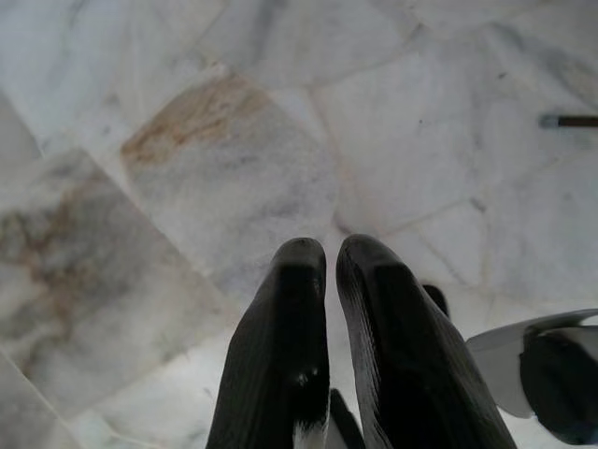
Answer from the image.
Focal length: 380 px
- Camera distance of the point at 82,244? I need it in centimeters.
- Relative to the camera, the point at 82,244 sits at a depth of 66.9 cm.
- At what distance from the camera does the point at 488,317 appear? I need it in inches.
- Seen from the camera, the point at 488,317 lies at a depth of 26.4 in.
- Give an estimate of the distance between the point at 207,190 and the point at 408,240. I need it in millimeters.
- The real-world distance between the point at 207,190 and the point at 408,240 is approximately 381 mm.
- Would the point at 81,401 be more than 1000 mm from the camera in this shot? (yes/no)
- no
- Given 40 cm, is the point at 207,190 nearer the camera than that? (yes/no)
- no
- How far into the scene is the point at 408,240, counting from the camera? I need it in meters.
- The point at 408,240 lies at roughly 0.693 m from the camera.
